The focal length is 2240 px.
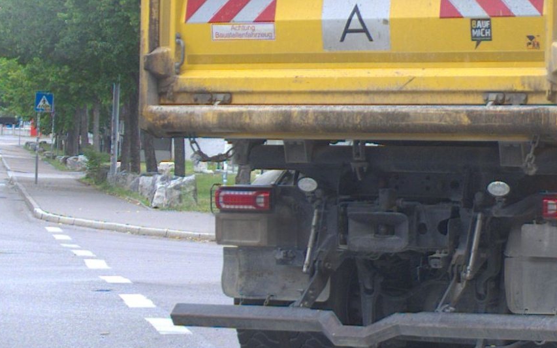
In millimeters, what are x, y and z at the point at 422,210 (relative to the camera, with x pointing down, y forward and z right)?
(208, 12897, 831)

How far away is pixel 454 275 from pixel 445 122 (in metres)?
1.47

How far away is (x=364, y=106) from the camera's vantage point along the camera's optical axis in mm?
11399

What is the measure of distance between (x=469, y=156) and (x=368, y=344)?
2.12m

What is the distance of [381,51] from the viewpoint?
1135 centimetres

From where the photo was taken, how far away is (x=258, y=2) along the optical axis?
38.4 ft

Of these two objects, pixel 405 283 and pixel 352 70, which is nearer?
pixel 352 70

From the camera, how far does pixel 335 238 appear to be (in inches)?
475

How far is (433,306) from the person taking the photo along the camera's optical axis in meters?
12.5

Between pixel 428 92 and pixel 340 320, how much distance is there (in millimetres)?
1826

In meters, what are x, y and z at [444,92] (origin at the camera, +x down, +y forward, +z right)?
(-0.41, 11.16, 0.83)

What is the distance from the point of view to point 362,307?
1261 centimetres

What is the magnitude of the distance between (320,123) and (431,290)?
161 centimetres

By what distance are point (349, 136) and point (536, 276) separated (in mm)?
1263

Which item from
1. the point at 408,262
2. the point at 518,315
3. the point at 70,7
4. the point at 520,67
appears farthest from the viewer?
the point at 70,7

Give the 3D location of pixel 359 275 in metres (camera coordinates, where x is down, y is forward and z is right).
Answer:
(0.57, 12.70, 0.46)

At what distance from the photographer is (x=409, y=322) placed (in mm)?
12542

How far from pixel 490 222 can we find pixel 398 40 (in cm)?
109

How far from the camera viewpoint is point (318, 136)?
11.4 metres

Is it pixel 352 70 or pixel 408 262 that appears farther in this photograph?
pixel 408 262

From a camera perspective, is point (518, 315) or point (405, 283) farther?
point (405, 283)

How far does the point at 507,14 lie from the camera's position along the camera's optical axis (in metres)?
11.0

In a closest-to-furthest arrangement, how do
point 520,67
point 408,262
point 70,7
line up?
point 520,67 < point 408,262 < point 70,7
